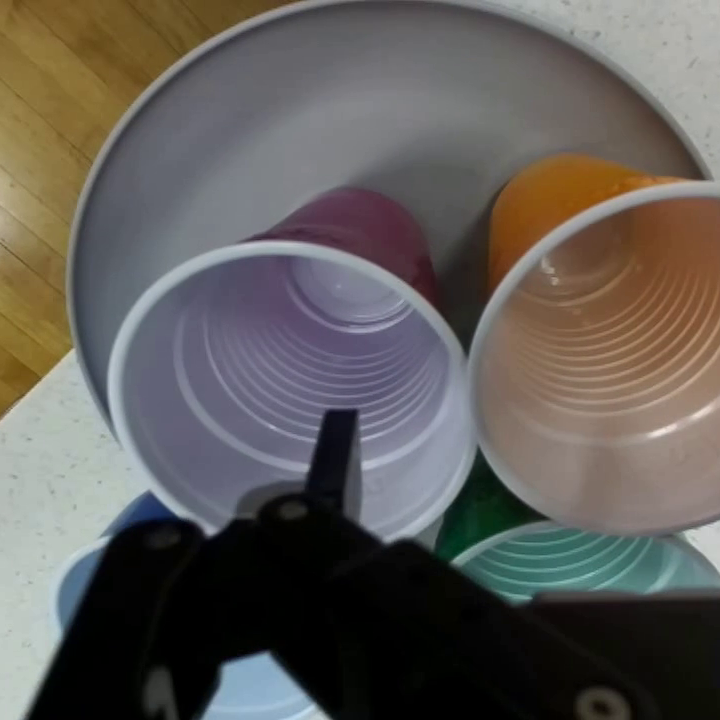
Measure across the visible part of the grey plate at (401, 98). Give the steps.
Physical size ≈ 21.8 cm
Edges: (72, 236), (666, 114)
Apparent size = √((666 − 72)² + (236 − 114)²) = 606 px
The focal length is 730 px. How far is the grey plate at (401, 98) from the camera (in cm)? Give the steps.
Distance from the camera = focal length × physical size ÷ apparent size = 730 × 21.8 ÷ 606 = 26.3 cm
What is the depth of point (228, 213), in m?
0.282
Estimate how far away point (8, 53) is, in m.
1.085
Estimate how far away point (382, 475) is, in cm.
21.9
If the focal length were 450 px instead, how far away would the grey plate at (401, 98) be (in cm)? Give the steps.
Distance from the camera = focal length × physical size ÷ apparent size = 450 × 21.8 ÷ 606 = 16.2 cm
